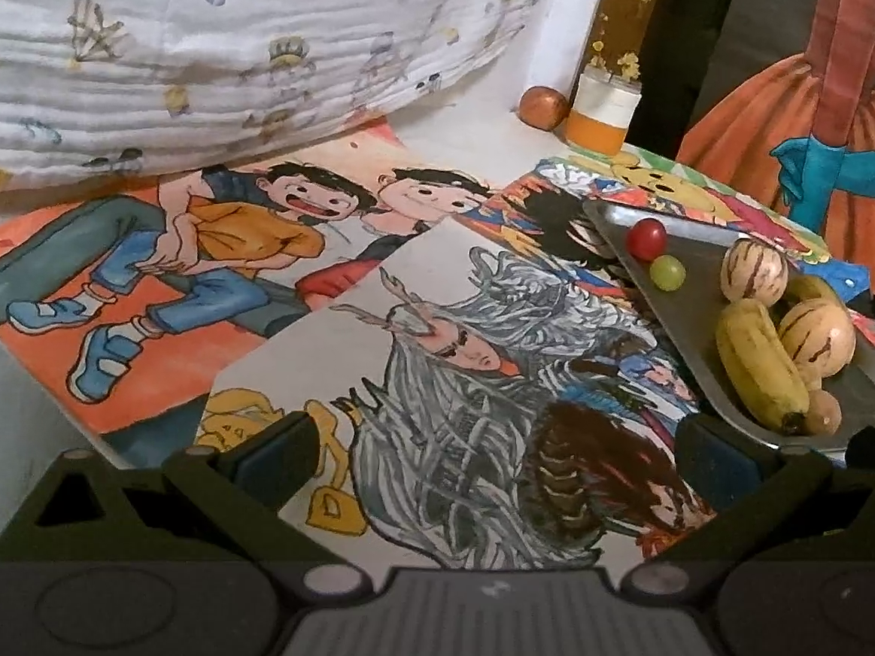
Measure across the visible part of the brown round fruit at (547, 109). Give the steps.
True size ≈ 6.5 cm
Opposite edges: (521, 99), (565, 117)
Apparent size = √((565 - 521)² + (117 - 99)²) = 48 px
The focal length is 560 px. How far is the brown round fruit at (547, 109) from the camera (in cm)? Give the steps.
Distance = focal length · true size / apparent size = 560 · 6.5 / 48 = 75.8 cm
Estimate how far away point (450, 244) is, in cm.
32.3
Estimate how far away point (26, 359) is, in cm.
14.6
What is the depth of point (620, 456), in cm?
19.6
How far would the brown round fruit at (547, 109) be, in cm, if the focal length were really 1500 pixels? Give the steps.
Distance = focal length · true size / apparent size = 1500 · 6.5 / 48 = 203.1 cm
